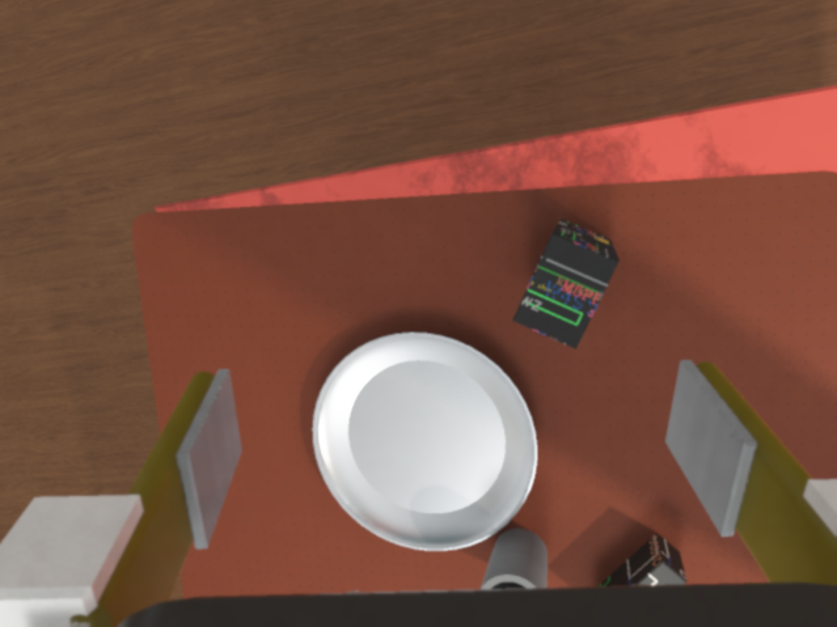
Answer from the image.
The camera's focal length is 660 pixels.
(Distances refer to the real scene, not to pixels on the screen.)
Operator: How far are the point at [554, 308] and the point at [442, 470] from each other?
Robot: around 18.6 cm
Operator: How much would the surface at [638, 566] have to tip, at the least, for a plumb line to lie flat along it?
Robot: around 0 deg
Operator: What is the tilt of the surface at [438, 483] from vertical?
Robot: around 90 deg
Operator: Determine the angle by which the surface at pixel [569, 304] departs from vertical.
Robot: around 90 deg
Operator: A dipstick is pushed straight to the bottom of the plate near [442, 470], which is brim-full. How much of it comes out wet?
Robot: around 1.1 cm
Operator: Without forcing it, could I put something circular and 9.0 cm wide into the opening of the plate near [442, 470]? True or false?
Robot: true
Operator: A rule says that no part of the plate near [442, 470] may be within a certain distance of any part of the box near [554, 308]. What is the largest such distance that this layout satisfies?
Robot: around 5.0 cm
